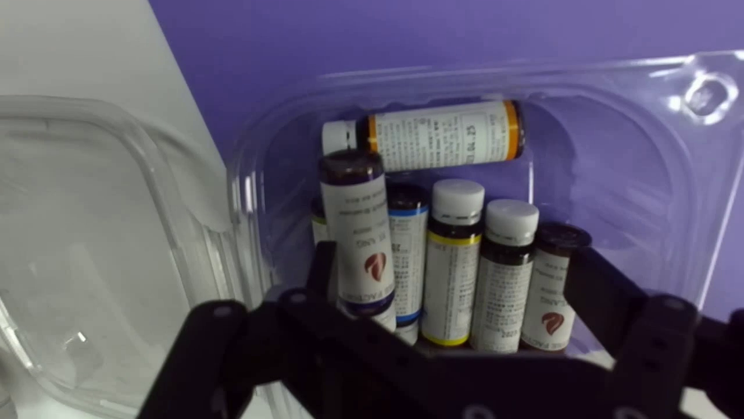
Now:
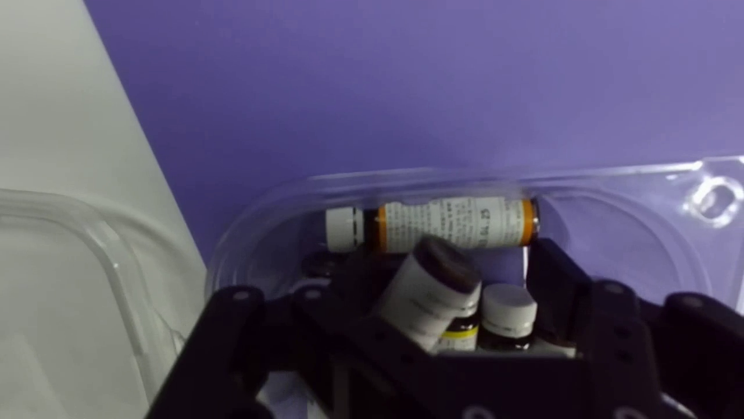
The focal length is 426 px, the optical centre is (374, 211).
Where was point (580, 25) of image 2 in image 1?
out of view
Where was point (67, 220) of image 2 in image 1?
[106, 126]
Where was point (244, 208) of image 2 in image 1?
[259, 112]
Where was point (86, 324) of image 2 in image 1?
[129, 221]
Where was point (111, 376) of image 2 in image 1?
[153, 268]
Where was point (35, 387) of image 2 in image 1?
[90, 277]
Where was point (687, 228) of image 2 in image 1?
[679, 128]
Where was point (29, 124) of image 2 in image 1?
[67, 36]
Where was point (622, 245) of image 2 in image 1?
[614, 144]
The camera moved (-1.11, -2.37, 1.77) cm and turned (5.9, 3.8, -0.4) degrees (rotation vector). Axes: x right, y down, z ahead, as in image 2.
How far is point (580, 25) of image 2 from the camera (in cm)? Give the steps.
Same point in image 1: out of view, so can't triangulate
Estimated depth ~ 15.5 cm
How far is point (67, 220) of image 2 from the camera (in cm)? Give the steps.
Same point in image 1: (106, 126)
Lens distortion: small
With the camera's turn undone = (106, 126) rotated by (-5.9, -3.8, 0.4) degrees = (70, 166)
Disparity in y = 166 - 220 = -54 px
Pixels from centre = 166 - 211 = -45 px
Depth = (focal length * move down - pixels from centre * move ahead) / disparity = (426 * (-2.37) - (-45) * 1.77) / (-54) = (-1009.62 - (-79.65)) / (-54) = -929.97 / (-54) = 17.2 cm
